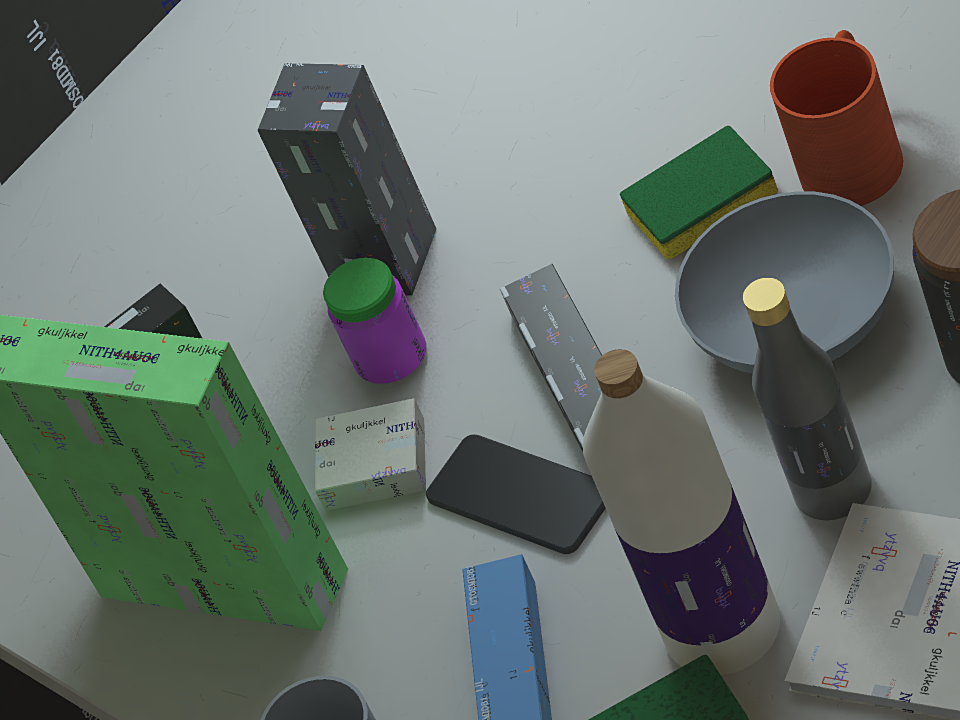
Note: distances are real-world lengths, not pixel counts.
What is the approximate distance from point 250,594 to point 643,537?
38.2cm

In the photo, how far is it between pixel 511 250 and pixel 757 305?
45.4 cm

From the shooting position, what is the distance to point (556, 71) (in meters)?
3.23

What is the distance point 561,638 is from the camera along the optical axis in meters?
2.86

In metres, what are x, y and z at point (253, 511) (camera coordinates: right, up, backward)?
(-0.166, -0.111, -2.814)

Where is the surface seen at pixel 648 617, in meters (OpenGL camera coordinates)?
(0.125, -0.191, -2.850)

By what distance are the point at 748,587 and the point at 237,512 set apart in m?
0.38

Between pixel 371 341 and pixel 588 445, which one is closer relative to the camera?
pixel 588 445

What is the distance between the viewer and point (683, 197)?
3.07 m

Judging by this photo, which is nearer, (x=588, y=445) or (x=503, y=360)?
(x=588, y=445)

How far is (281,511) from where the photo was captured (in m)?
2.85

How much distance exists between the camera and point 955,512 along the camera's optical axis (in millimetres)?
2831

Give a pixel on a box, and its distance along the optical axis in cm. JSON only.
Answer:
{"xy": [165, 472], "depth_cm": 281.3}

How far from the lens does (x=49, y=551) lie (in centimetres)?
305.7

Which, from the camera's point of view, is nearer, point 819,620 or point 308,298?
point 819,620

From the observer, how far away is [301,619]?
2924 millimetres

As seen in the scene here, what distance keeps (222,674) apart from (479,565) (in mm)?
221

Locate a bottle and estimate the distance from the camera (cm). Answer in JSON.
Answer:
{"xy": [804, 409], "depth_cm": 275.9}

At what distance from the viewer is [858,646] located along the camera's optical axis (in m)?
2.76
